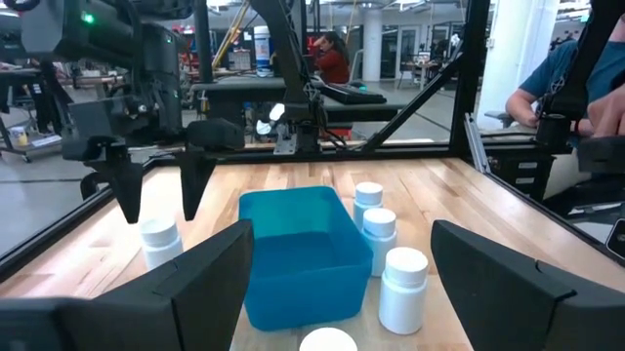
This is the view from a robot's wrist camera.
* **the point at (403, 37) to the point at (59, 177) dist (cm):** 419.9
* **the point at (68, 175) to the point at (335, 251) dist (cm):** 342.5
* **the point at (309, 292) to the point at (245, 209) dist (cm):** 18.2
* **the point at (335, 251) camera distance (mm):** 430
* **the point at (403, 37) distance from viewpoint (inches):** 164.0
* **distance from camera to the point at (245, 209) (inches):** 17.3
